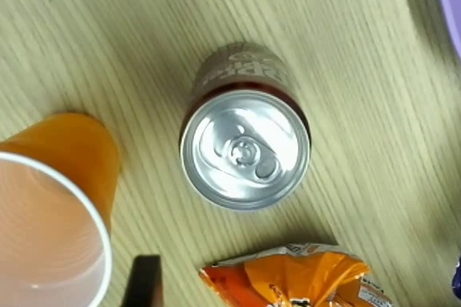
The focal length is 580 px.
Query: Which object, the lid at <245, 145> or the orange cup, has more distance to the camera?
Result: orange cup
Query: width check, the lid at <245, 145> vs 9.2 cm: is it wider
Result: no
